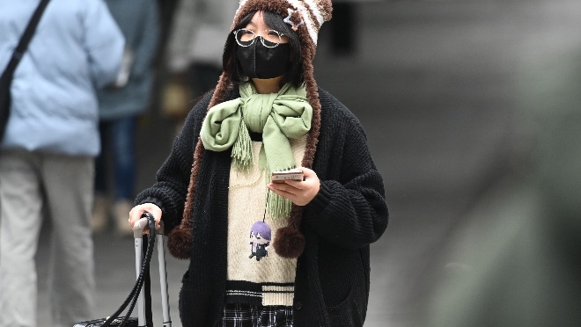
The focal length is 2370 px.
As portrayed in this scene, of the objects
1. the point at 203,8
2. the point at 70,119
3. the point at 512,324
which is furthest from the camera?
the point at 203,8

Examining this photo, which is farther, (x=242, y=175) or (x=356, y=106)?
(x=356, y=106)

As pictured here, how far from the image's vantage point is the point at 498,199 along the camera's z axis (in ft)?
7.80

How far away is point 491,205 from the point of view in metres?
2.41

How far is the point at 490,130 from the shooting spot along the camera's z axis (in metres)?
23.9

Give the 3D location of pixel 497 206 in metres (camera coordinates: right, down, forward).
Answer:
(0.21, 0.04, 2.38)

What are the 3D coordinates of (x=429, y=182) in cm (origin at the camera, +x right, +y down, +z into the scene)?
(115, 16, 1973)

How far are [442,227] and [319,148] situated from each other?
1037cm

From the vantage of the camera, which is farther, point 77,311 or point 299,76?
point 77,311

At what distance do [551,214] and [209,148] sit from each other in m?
4.28

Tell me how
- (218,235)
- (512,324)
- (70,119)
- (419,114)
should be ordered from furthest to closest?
(419,114), (70,119), (218,235), (512,324)

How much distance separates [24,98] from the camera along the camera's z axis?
10886 mm

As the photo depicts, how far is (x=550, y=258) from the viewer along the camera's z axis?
2.24 meters

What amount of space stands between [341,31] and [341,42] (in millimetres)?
484

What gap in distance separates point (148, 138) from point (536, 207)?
22130 mm

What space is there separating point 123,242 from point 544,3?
3159 centimetres

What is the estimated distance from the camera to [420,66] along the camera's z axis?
114 feet

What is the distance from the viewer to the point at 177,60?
1742cm

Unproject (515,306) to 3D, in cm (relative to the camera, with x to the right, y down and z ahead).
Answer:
(22, 14, 227)

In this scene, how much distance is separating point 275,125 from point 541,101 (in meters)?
4.23

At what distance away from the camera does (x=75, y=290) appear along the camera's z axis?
37.7 feet

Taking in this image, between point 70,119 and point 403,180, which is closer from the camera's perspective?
point 70,119

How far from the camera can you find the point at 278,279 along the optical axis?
21.3 feet
